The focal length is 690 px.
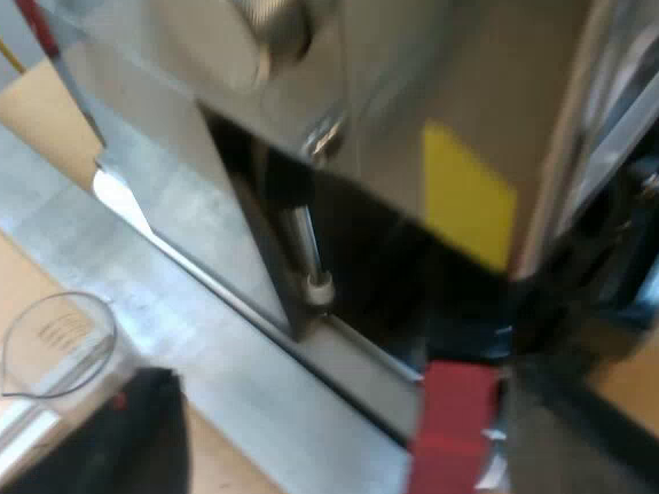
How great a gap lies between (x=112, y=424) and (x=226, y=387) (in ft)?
0.887

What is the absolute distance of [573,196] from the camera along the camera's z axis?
0.521ft

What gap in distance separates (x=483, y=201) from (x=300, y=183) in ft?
0.356

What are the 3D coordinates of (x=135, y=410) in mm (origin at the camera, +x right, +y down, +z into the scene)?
(-27, 23, 98)

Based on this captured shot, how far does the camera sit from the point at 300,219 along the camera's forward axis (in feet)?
0.920

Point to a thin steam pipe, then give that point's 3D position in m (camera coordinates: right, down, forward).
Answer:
(306,251), at (-0.010, 0.002, 0.307)

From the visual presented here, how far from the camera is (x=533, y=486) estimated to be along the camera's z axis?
10.5 cm

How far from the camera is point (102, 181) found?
1.421 feet

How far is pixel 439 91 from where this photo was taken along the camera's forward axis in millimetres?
146

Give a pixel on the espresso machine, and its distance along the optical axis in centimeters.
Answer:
(291, 201), 26.5 centimeters

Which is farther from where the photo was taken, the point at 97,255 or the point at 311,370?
the point at 97,255

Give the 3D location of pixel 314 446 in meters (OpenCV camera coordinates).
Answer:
(-0.007, 0.098, 0.339)

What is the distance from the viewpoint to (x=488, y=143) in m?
0.148

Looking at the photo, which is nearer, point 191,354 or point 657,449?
point 657,449

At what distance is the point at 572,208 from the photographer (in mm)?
164

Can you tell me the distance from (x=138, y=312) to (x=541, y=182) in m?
0.287

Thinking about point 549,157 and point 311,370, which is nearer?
point 549,157

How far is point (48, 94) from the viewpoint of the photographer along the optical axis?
0.526 m

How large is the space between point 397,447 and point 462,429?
144 mm

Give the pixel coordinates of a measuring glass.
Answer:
[57, 343]
